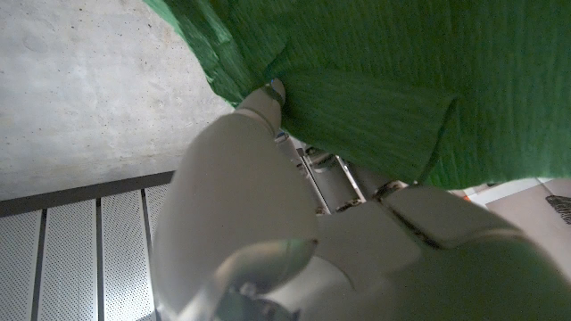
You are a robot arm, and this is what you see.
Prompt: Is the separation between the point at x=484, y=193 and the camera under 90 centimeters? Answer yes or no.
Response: yes

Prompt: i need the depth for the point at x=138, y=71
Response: The point at x=138, y=71 sits about 74.9 centimeters away.

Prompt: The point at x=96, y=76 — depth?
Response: About 69.9 centimeters.

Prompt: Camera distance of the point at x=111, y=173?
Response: Roughly 108.4 centimeters from the viewpoint.

